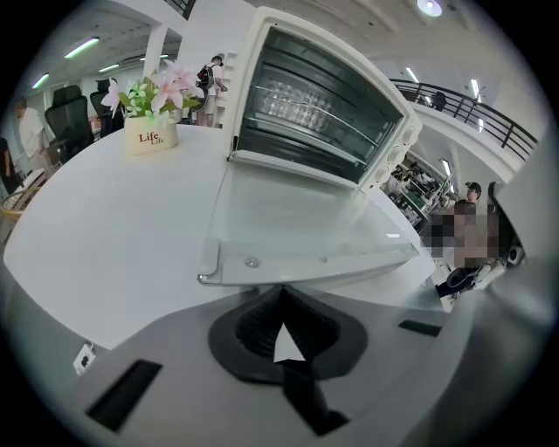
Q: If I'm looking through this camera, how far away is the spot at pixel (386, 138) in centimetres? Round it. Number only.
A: 23
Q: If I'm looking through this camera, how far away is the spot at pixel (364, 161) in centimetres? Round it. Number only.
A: 28
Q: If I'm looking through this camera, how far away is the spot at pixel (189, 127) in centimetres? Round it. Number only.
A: 34
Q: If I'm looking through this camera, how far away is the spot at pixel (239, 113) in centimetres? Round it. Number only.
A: 16
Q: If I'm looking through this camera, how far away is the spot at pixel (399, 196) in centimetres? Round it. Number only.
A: 136
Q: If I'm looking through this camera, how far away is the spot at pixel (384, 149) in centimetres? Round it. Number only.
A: 24
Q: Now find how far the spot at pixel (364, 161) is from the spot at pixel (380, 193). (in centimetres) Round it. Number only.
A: 34
